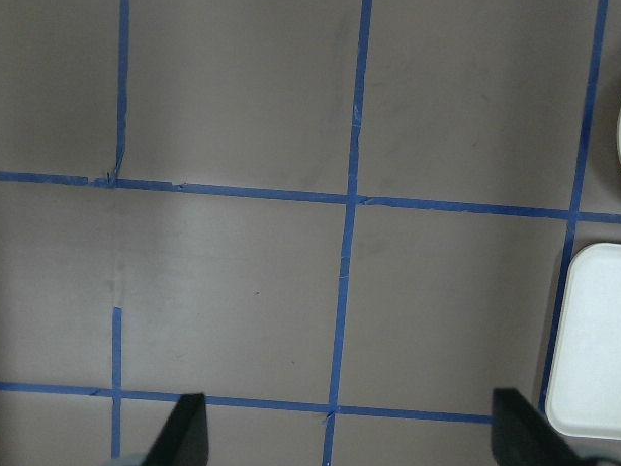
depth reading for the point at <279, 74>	48.2 centimeters
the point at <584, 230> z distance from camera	50.4 centimeters
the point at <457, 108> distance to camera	48.5 centimeters
